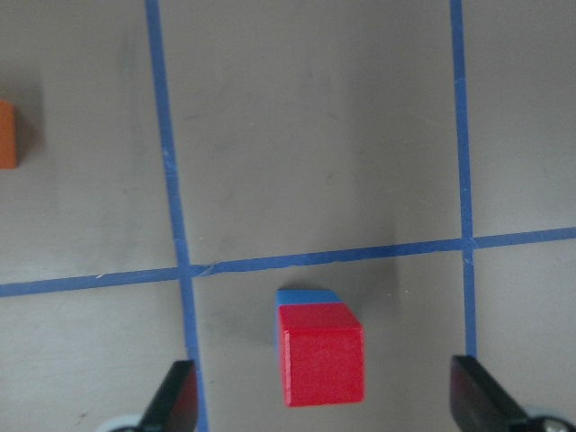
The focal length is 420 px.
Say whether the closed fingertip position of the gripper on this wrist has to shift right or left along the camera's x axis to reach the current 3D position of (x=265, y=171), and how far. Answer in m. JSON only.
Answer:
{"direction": "left", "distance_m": 0.031}

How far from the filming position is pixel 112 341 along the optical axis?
1.083ft

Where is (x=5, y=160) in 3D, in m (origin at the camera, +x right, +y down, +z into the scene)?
(-0.201, -0.039, 0.295)

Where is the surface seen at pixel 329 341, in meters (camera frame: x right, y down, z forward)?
(0.023, 0.073, 0.244)

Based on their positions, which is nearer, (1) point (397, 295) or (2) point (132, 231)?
(2) point (132, 231)

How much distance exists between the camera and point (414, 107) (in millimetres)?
335

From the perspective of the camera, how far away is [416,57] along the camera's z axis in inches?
13.04

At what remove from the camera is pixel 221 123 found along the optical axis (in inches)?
12.66

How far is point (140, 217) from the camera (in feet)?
1.06

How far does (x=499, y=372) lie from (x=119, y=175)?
1.181 ft

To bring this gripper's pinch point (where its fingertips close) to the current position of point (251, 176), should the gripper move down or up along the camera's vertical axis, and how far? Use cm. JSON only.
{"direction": "up", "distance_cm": 8.8}

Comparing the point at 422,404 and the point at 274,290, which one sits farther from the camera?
the point at 422,404

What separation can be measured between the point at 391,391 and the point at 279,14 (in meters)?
0.32

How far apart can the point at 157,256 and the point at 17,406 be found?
16.3 centimetres

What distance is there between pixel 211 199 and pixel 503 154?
24.3cm

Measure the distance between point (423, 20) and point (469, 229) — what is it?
0.17 metres

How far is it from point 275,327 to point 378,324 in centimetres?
8.7

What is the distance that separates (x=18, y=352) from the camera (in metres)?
0.32

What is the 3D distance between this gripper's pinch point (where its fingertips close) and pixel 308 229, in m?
0.18

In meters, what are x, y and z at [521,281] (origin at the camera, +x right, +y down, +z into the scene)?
(0.200, 0.056, 0.361)

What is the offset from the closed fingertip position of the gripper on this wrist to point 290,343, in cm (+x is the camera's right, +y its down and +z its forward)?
(-1.2, 1.6, 8.2)

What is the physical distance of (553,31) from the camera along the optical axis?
1.117 feet

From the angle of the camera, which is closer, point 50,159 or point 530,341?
point 50,159

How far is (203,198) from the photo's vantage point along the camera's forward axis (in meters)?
0.33

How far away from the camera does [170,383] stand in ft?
0.42
